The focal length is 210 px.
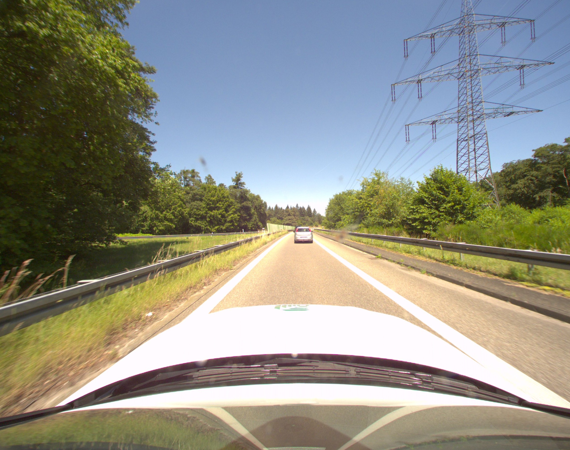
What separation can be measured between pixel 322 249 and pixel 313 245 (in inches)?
122

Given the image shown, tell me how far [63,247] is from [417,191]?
79.9 ft

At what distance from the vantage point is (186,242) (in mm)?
24388

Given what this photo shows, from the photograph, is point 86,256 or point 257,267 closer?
point 257,267

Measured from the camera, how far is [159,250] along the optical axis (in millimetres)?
18770

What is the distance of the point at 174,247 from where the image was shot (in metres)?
21.5

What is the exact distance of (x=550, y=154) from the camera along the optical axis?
50099mm

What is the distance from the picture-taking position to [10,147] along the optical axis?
4890 mm

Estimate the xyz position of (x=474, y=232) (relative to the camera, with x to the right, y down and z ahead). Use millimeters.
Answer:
(10182, 480, 11680)

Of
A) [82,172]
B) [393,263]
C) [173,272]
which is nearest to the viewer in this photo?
[173,272]

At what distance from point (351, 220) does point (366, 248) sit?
25.0m

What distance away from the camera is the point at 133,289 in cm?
422

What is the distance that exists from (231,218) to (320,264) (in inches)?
2259

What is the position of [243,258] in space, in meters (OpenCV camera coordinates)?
(-2.13, 1.59, 9.96)

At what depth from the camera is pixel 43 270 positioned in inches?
228

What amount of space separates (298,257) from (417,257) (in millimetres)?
5024

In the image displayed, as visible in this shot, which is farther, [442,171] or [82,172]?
[442,171]

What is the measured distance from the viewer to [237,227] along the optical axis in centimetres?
7064

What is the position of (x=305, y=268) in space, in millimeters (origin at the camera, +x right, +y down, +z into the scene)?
(582, 1593, 7702)

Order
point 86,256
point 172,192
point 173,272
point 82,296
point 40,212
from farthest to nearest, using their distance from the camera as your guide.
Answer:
point 86,256, point 172,192, point 40,212, point 173,272, point 82,296

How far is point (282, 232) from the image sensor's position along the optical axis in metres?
38.6

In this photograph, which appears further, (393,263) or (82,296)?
(393,263)

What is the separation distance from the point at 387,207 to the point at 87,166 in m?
26.2
